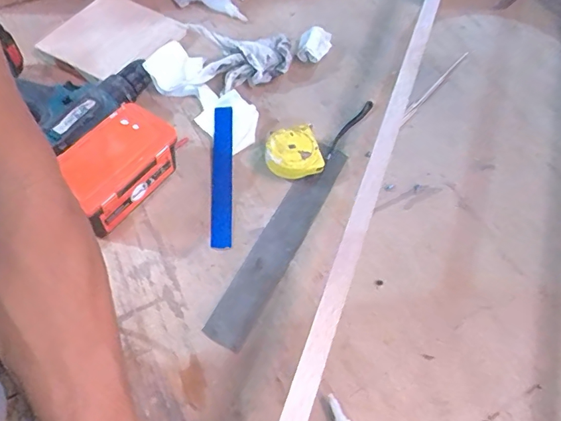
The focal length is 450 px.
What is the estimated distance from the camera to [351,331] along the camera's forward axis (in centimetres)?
47.0

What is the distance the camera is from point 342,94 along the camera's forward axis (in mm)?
645

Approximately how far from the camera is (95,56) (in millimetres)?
639

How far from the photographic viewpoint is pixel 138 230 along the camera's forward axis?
52.0 cm

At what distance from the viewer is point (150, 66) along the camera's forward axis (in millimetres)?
629

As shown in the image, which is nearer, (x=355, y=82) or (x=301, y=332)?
(x=301, y=332)

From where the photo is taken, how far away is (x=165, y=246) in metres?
0.510

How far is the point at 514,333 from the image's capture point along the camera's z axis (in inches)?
18.50

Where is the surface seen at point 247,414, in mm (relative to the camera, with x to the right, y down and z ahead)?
(-32, 193, 428)

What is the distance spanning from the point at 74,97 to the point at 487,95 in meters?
0.557

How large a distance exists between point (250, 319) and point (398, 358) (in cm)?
15.7

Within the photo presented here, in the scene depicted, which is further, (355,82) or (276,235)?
(355,82)

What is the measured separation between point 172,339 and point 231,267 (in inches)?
3.80

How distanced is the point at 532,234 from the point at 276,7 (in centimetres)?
61.7

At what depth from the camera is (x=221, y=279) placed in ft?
1.621

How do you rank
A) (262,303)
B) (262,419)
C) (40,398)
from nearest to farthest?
(40,398), (262,419), (262,303)

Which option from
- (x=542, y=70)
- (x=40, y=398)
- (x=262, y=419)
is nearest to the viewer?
(x=40, y=398)

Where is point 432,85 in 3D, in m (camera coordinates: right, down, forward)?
(0.223, -0.182, 0.660)

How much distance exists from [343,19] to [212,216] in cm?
49.6

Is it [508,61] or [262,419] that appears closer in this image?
[262,419]

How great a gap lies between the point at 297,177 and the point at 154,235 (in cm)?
18.2

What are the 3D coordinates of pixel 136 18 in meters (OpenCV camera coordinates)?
(-0.215, -0.286, 0.676)

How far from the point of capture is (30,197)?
0.897ft
